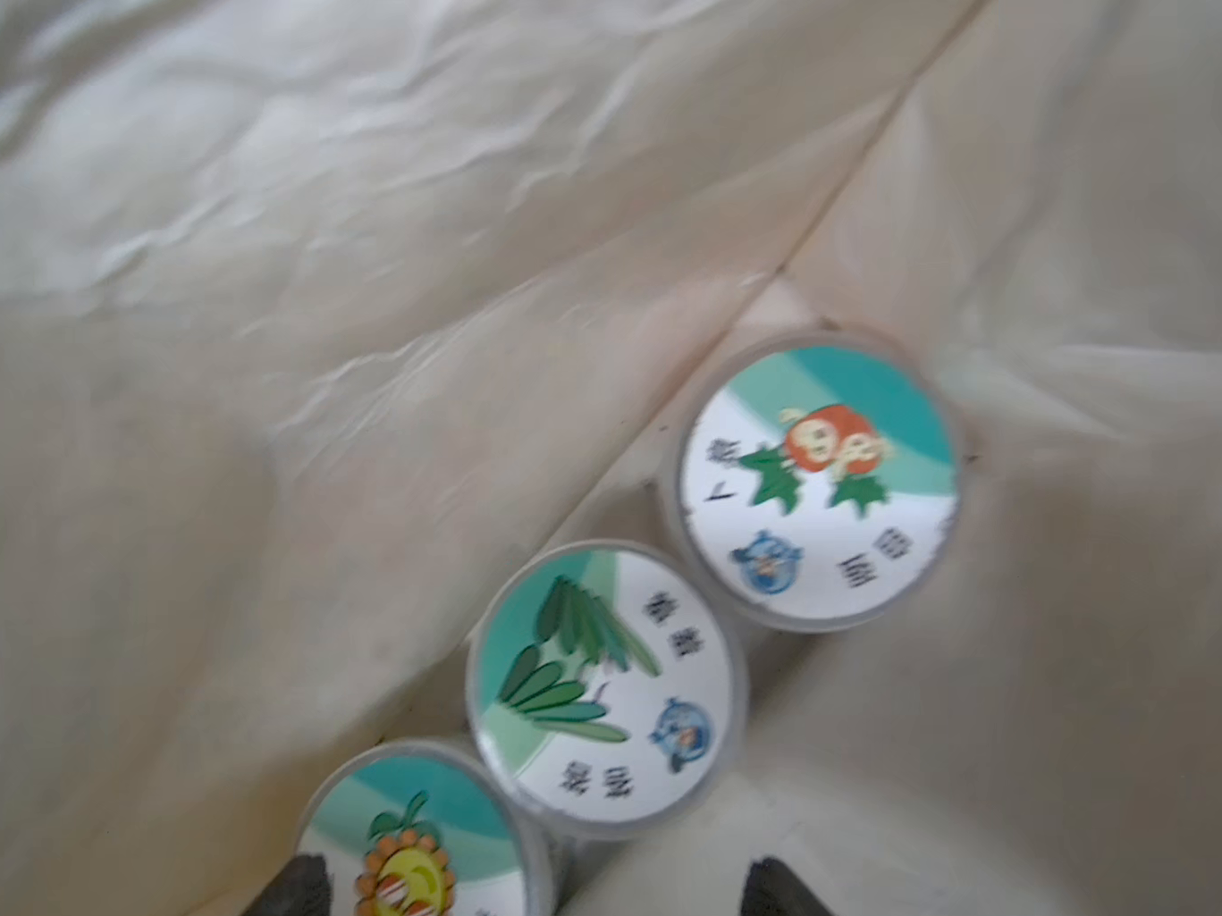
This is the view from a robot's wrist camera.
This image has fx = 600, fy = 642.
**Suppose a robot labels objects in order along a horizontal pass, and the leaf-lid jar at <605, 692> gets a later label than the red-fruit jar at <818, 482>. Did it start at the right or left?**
Right.

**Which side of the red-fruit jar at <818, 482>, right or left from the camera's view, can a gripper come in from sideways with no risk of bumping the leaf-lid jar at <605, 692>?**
Right.

